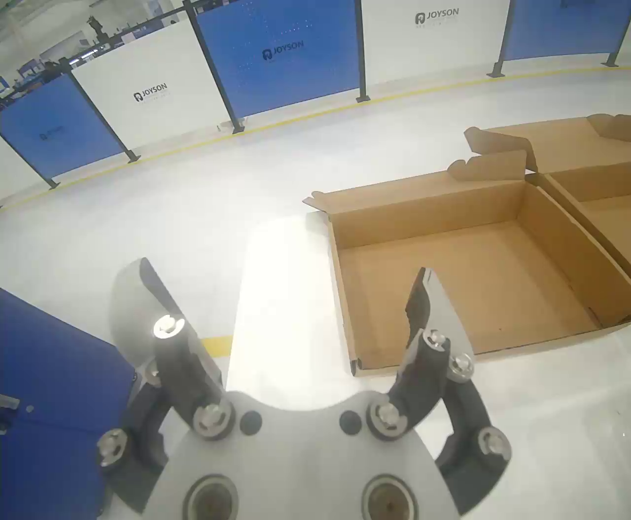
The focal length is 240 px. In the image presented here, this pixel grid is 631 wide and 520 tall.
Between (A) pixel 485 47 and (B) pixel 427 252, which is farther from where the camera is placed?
(A) pixel 485 47

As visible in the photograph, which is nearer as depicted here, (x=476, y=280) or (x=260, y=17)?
(x=476, y=280)

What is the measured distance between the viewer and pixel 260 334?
0.350m

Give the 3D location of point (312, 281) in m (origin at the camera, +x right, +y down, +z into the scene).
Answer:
(0.012, 0.037, 0.393)

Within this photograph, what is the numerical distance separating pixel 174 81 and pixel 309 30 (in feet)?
4.911

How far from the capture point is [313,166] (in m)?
1.996

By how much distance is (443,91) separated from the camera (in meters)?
2.465

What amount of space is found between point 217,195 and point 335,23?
1.997 m

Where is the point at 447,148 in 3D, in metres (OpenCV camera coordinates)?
(1.103, -0.862, 1.789)

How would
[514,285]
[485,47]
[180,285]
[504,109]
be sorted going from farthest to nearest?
[485,47], [504,109], [180,285], [514,285]

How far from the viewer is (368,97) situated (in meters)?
2.654

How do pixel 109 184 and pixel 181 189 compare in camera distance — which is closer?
pixel 181 189

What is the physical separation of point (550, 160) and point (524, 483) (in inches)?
18.33

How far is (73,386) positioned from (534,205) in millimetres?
1356

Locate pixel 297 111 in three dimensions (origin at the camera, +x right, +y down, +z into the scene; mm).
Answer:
(-105, -1811, 2827)

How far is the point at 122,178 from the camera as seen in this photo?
2684mm

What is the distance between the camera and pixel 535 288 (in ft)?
0.986

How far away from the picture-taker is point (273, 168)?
6.913ft

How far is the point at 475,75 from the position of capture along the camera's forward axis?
2564 millimetres

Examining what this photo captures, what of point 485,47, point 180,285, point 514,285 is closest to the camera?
point 514,285

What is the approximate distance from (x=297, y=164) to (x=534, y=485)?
217.0cm

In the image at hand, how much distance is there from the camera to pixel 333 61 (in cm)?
237.4

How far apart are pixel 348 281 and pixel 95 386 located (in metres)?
1.098
